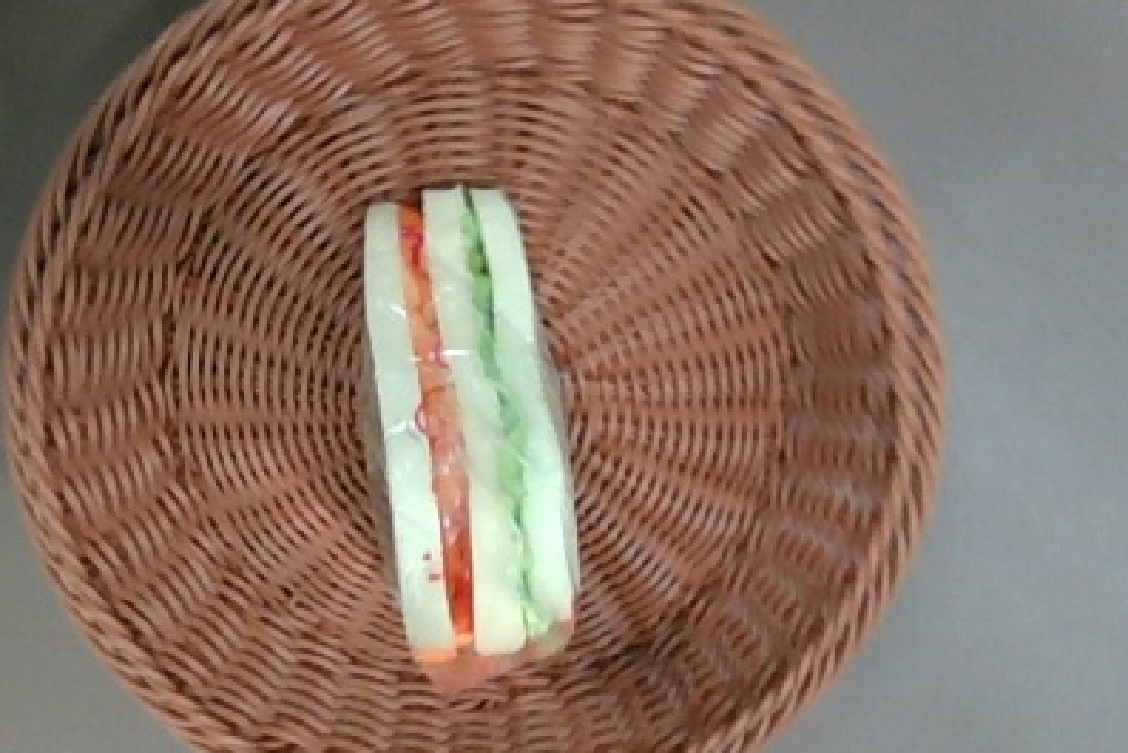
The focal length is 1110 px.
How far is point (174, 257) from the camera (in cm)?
36.8
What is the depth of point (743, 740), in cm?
36.9
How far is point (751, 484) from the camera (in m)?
0.39
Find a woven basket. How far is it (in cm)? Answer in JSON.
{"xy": [734, 294], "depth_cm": 37.1}
